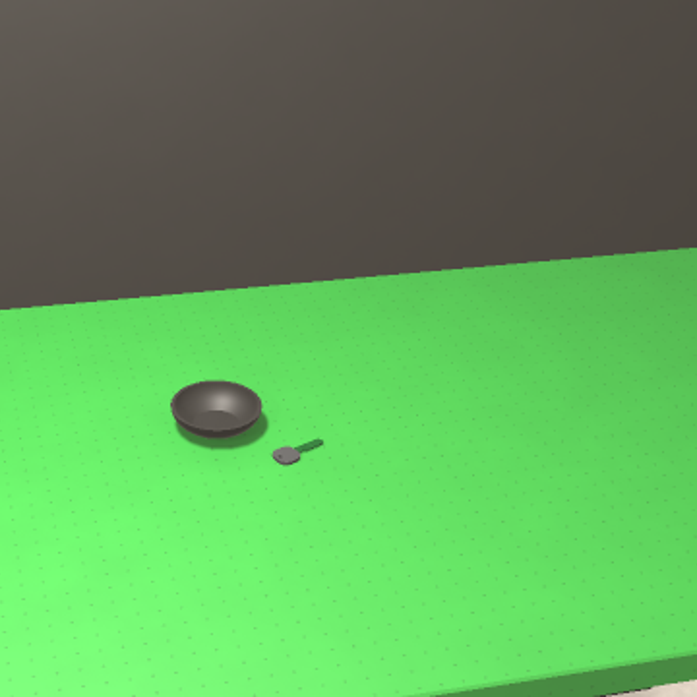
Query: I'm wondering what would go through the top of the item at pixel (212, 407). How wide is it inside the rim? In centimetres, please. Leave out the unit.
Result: 7.4
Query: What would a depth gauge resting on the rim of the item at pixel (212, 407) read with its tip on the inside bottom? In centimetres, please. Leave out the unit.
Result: 2.0
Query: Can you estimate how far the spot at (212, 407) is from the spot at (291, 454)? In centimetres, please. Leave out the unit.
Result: 9.7
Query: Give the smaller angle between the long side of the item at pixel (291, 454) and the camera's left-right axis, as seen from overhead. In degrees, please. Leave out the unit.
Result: 40
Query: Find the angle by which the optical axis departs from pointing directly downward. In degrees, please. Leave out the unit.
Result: 59
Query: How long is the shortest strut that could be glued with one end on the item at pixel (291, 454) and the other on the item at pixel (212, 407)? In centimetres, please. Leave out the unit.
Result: 2.9
